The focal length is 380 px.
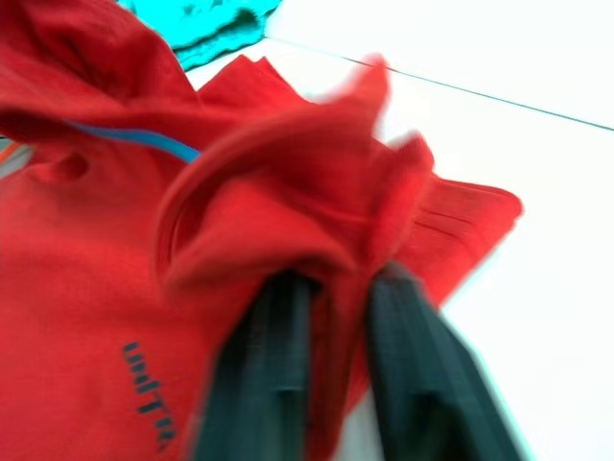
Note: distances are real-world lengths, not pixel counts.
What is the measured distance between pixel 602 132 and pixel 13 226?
0.243 meters

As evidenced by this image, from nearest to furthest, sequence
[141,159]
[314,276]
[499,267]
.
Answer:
[314,276], [499,267], [141,159]

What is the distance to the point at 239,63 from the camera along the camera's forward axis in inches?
7.40

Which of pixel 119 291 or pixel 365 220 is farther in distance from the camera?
pixel 119 291

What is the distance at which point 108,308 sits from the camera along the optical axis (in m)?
0.129

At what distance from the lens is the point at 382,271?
0.079 metres

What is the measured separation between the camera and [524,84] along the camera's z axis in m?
0.169

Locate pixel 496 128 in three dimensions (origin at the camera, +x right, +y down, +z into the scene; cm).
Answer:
(8.1, -4.2, 15.8)

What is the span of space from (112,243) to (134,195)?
0.074 feet

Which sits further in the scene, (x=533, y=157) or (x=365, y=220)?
(x=533, y=157)

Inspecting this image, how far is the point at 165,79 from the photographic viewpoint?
157 millimetres

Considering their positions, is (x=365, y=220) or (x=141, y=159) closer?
(x=365, y=220)

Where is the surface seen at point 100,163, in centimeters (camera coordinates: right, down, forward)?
(-9.0, -2.8, 16.2)

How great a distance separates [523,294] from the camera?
11.0 cm

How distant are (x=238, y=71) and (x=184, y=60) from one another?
0.337 ft

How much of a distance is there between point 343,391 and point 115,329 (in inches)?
3.31

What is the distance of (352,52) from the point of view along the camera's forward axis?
0.738ft

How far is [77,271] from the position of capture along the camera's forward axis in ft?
0.457

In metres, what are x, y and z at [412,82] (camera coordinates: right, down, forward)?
(0.054, -0.075, 0.192)

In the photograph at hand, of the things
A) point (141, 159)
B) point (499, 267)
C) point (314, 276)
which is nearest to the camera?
point (314, 276)

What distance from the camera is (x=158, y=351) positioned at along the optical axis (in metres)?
0.118
